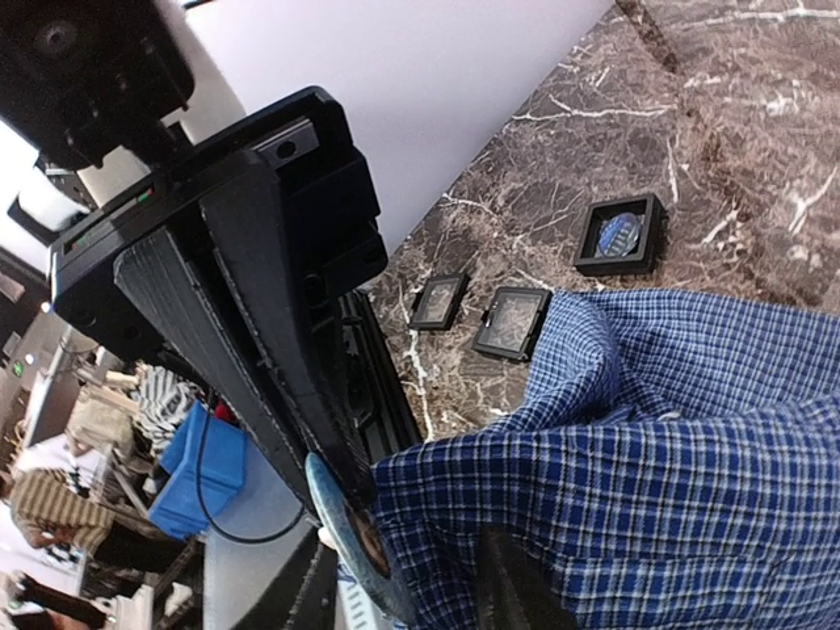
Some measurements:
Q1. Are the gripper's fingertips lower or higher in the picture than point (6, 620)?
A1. The gripper's fingertips are higher in the picture.

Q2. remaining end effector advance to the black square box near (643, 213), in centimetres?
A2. Roughly 28cm ahead of the tips.

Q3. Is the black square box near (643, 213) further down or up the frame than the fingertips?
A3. The black square box near (643, 213) is further up in the frame.

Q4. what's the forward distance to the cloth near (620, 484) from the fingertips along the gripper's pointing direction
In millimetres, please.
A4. 8mm.

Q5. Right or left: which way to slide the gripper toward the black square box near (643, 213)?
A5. For the black square box near (643, 213), it's right.

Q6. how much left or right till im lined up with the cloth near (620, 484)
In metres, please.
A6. Roughly 0.05m to the right.

